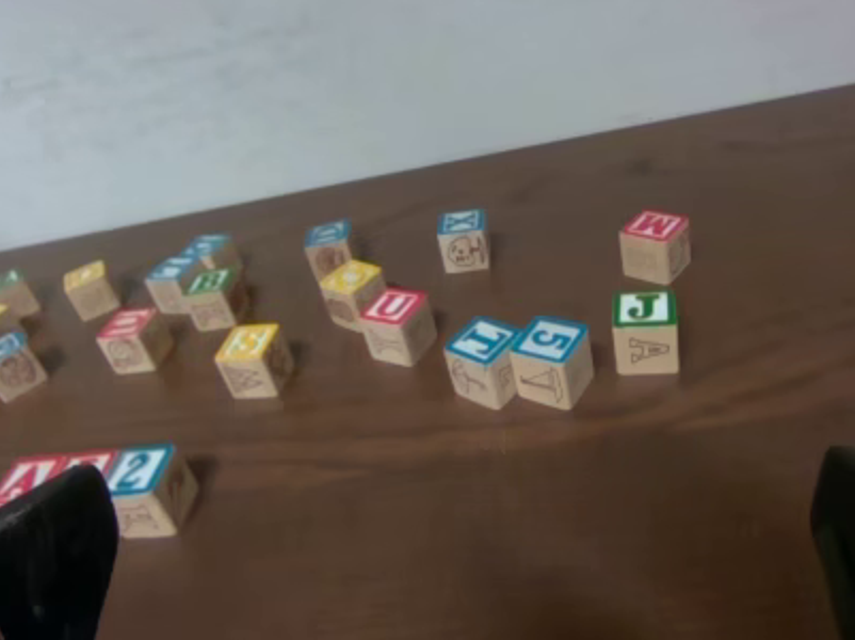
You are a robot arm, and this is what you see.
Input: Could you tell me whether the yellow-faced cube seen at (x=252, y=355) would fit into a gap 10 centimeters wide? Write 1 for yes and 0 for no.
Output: 1
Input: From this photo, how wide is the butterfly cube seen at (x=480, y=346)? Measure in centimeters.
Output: 3.3 centimeters
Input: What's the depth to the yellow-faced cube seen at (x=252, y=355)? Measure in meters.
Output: 0.379 meters
